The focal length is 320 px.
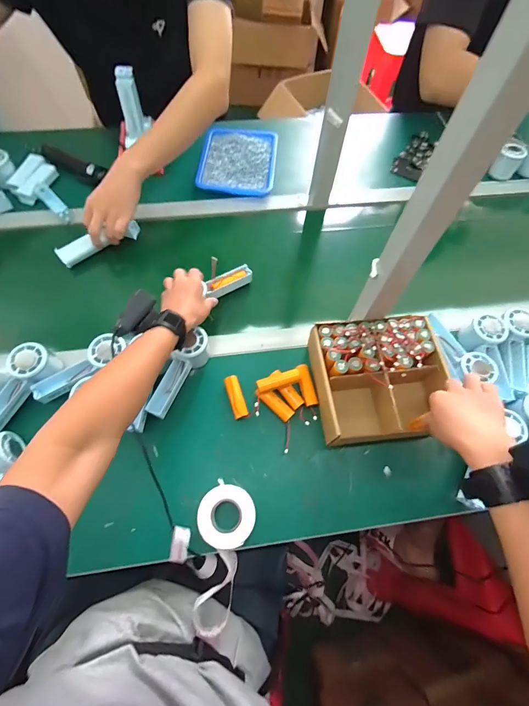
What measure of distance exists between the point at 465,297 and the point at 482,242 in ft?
0.97

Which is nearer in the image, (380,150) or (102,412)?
(102,412)

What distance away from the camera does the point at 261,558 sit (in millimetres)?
538

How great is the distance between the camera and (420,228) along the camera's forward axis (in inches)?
13.76

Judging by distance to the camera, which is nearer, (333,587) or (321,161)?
(321,161)

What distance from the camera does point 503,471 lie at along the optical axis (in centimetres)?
31.4

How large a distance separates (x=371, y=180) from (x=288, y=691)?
1849 mm

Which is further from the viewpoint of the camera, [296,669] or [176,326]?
[296,669]

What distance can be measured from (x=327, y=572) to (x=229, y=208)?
3.797ft

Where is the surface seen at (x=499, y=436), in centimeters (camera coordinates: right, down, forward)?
(25.6, 9.1, 35.0)

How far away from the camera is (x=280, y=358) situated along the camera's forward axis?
0.57 m

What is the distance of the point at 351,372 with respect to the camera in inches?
19.33

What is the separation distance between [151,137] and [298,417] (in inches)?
22.18

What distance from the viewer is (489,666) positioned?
70.2 cm

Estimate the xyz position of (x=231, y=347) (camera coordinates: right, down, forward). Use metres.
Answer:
(-0.068, -0.012, 0.657)

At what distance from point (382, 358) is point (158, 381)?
1.158 ft

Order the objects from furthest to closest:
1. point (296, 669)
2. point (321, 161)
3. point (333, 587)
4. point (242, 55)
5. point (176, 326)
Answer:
point (242, 55)
point (296, 669)
point (333, 587)
point (321, 161)
point (176, 326)

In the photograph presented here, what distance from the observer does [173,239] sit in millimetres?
822

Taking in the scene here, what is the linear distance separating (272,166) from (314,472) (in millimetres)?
681

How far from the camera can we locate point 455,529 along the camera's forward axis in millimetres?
711

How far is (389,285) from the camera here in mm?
442

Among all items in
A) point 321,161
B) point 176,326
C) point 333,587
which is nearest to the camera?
point 176,326

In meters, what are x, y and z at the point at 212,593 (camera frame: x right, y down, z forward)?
(-0.069, 0.319, 0.425)
